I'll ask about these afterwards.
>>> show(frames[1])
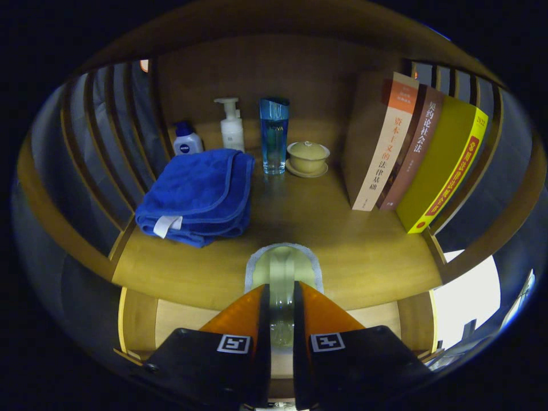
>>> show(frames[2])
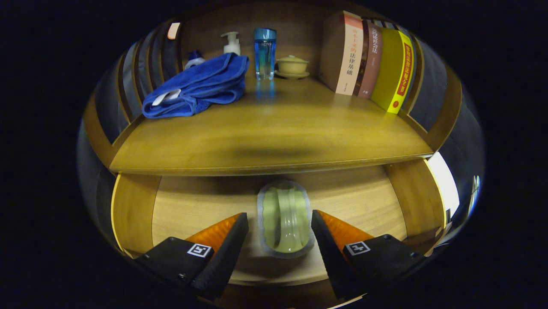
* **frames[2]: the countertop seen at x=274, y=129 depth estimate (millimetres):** 137
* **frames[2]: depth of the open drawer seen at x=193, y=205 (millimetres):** 195
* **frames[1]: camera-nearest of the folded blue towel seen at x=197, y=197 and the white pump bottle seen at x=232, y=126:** folded blue towel
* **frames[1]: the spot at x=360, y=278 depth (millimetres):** 210
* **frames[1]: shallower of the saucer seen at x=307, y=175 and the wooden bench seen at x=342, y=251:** wooden bench
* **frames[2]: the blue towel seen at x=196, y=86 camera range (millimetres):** 141
